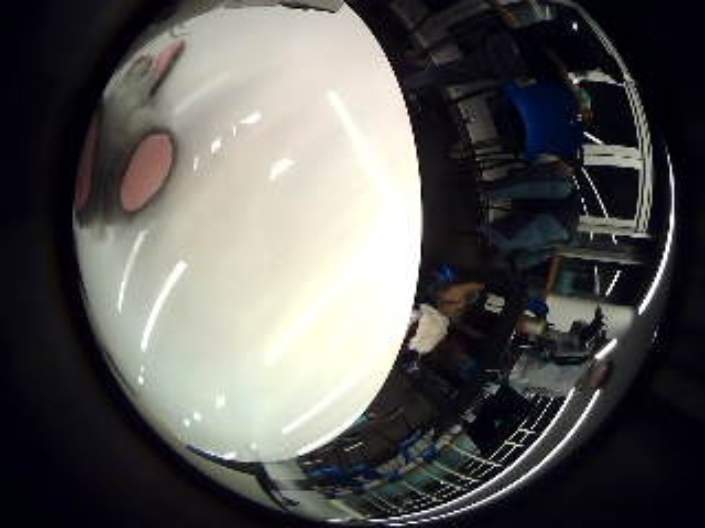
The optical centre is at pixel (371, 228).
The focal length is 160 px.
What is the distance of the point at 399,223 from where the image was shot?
17.9 cm

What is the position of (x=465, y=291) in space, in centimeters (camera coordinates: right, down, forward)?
(54.8, 39.8, 87.4)

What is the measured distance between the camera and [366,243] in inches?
6.19

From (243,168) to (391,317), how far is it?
0.21 metres

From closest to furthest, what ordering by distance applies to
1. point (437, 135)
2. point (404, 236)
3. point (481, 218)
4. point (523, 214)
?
point (404, 236), point (523, 214), point (437, 135), point (481, 218)

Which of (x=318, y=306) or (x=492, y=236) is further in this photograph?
(x=492, y=236)

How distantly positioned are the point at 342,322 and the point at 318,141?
0.17 m

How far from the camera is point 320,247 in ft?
0.44

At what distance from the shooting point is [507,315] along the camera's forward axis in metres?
0.61

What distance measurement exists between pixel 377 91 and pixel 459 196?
1.74 m

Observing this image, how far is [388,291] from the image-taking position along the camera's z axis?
0.18 metres

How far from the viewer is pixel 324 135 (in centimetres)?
12.6

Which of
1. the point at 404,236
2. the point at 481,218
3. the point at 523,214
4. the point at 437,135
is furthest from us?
the point at 481,218

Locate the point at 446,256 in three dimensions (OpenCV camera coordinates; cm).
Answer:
(70.4, 30.6, 154.0)

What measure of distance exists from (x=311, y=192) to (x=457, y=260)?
1.86 metres

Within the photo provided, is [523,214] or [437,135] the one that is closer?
[523,214]

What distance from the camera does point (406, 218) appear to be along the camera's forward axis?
7.24 inches

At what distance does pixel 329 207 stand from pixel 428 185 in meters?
1.34

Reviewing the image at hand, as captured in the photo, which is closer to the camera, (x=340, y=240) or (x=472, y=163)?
(x=340, y=240)

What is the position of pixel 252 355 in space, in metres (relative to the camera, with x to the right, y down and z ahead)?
(-0.109, 0.116, 0.099)

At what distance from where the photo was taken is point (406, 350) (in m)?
0.99

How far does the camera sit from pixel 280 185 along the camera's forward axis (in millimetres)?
112

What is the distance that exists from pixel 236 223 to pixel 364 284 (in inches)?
4.91
